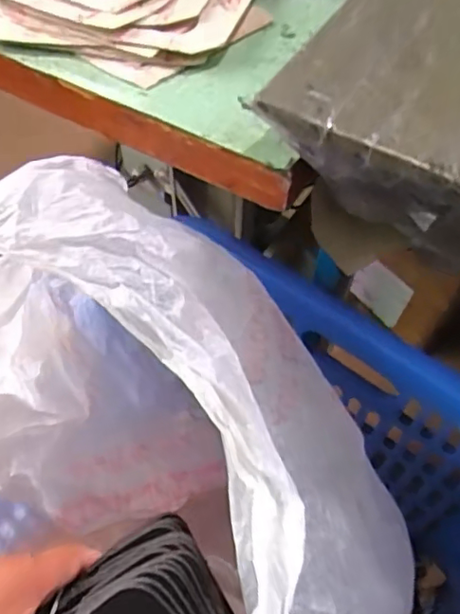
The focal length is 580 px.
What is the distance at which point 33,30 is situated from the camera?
410 millimetres

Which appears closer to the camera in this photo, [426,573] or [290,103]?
[290,103]

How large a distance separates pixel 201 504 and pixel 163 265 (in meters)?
0.339

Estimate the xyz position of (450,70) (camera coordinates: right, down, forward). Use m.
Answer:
(0.127, -0.136, 0.334)

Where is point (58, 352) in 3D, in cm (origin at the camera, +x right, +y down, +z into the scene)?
(-11.7, 3.1, 38.8)

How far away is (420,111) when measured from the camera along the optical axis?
1.015 feet

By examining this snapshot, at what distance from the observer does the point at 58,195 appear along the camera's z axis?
1.157ft

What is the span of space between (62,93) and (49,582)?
0.319 m

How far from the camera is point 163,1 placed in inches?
16.60

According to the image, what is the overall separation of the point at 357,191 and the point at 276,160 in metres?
0.054

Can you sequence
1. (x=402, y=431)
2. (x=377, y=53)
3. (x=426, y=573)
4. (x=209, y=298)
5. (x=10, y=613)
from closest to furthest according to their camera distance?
(x=10, y=613)
(x=377, y=53)
(x=209, y=298)
(x=402, y=431)
(x=426, y=573)

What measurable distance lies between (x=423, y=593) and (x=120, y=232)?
0.501 meters

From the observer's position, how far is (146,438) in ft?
1.639

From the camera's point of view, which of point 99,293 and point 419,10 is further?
point 419,10

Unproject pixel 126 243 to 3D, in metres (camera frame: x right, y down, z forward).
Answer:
(-0.063, -0.039, 0.346)

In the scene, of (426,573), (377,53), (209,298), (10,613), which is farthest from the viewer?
(426,573)

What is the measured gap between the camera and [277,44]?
0.425 metres

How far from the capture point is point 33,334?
376mm

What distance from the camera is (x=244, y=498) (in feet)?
1.123

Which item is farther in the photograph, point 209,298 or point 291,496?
point 209,298

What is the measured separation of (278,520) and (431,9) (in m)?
0.330

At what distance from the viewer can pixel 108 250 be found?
13.53 inches

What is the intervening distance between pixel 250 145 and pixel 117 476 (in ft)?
0.940
